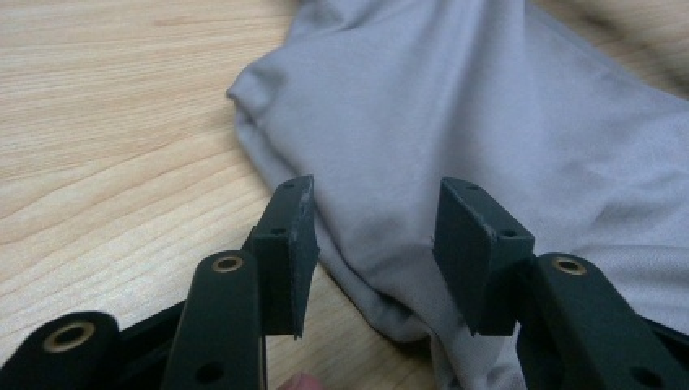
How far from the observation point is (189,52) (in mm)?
181

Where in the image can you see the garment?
[486, 121]

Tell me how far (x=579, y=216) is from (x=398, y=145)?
76 millimetres

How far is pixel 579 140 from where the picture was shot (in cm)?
18.2

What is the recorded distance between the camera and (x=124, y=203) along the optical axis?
125 mm

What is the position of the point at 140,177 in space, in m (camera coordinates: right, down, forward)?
(-0.076, -0.006, 0.132)

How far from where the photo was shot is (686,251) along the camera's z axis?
0.414 feet

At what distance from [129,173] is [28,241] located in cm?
3.7

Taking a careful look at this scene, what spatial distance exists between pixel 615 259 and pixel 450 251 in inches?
2.89

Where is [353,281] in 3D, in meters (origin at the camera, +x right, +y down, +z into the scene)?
(0.003, 0.024, 0.098)

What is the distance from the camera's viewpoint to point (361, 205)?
0.385 feet

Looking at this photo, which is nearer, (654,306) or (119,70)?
(654,306)

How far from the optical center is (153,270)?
113 mm

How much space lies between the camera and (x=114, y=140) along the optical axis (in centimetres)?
14.1

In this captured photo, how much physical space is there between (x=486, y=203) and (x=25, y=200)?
0.488ft

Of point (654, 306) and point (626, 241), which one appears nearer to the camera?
point (654, 306)

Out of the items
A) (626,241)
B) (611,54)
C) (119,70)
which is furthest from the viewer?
(611,54)

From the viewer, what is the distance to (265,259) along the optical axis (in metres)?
0.07
